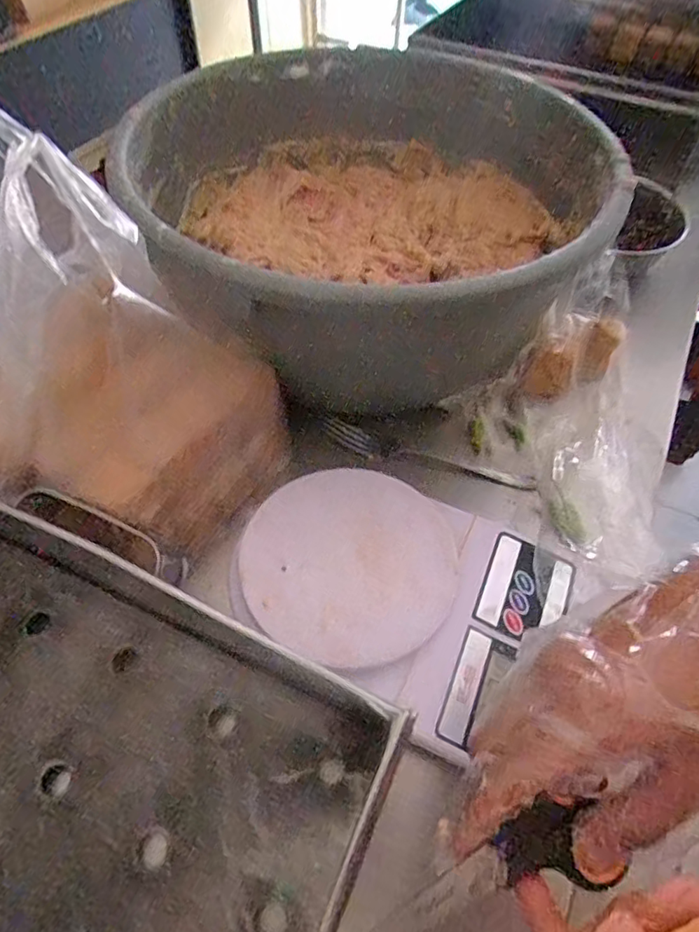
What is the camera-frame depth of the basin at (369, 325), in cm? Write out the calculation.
Edges: (106, 186), (635, 186)
Physical size across the view ≈ 46.1 cm
Size in the image = 635 - 106 = 529 px
Focal length ≈ 550 px
Distance = focal length · physical size / size in the image = 550 · 46.1 / 529 = 47.9 cm
